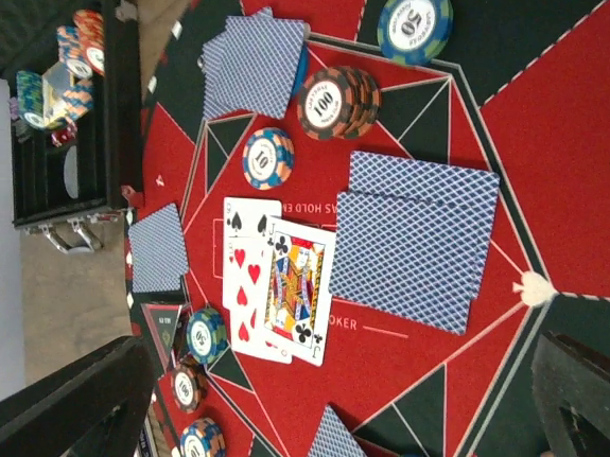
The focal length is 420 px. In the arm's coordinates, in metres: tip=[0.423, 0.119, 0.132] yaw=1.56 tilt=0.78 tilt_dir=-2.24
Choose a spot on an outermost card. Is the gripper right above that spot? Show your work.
Outermost card: at (293, 312)
Going straight down, the gripper lands at: (504, 288)
Error right in the picture: about -0.133 m
Error up in the picture: about -0.030 m
Picture right, in the arm's axes = (cos(yaw), sin(yaw)) = (cos(1.56), sin(1.56)) = (0.011, 1.000)
Picture up, in the arm's axes = (-sin(yaw), cos(yaw)) = (-1.000, 0.011)
Move = error right * picture right + error up * picture up = -0.133 * (0.011, 1.000) + (-0.030) * (-1.000, 0.011) = (0.029, -0.133) m
Goal = tip + move = (0.423, 0.119) + (0.029, -0.133) = (0.452, -0.014) m
Length of the move = sqrt(0.029^2 + (-0.133)^2) = 0.136 m
Lined up (within 0.02 m)? 0.136 >= 0.02, so no
